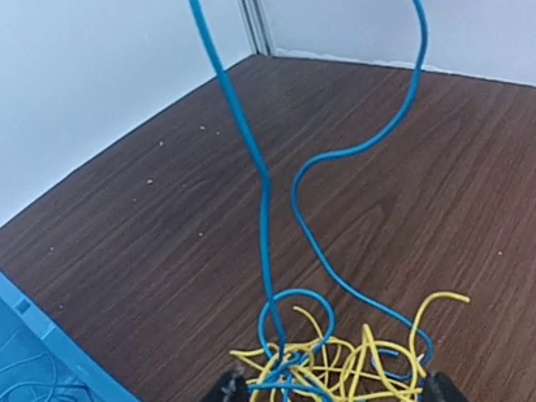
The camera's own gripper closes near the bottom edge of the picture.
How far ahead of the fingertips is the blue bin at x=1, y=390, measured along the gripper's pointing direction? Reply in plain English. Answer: I'd say 3.6 inches.
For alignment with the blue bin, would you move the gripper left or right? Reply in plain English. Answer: From what I can see, left.
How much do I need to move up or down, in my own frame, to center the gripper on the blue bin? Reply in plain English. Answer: It's 7.2 inches down.
